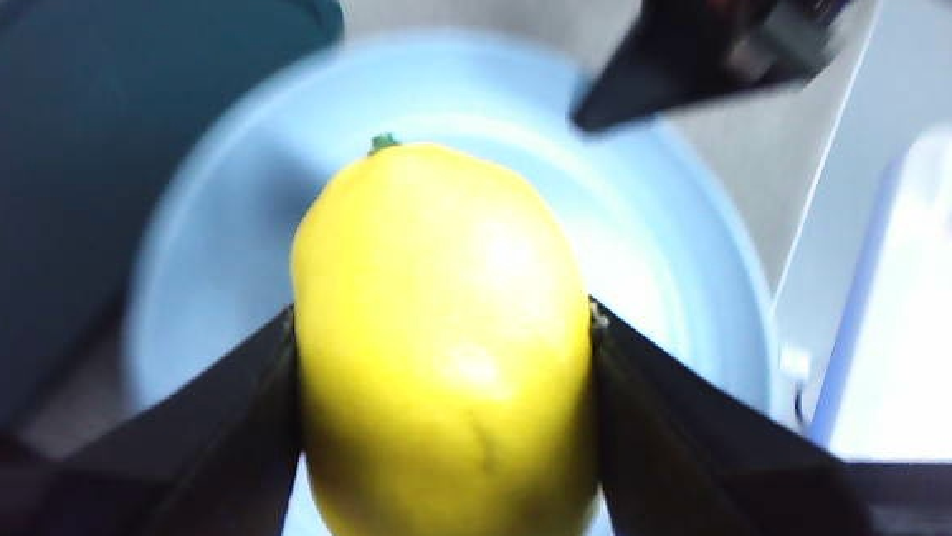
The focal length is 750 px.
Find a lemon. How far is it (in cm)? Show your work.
Location: (442, 298)
Edge pixels: (299, 361), (589, 347)
Apparent span = √((589 − 299)² + (361 − 347)²) = 290 px
Real span ≈ 4.2 cm
Distance from the camera = focal length × real span / apparent span = 750 × 4.2 / 290 = 10.9 cm
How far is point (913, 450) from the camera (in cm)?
32.5
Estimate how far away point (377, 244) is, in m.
0.110
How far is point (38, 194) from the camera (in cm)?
34.8
